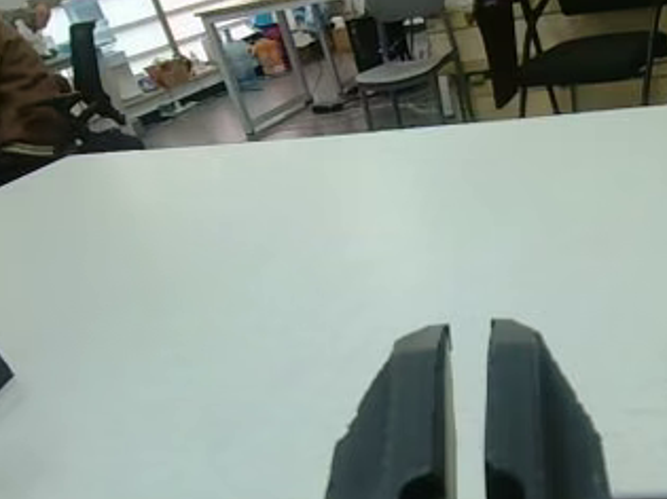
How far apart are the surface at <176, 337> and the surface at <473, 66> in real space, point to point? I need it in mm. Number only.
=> 2834
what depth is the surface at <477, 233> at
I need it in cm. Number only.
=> 41.7
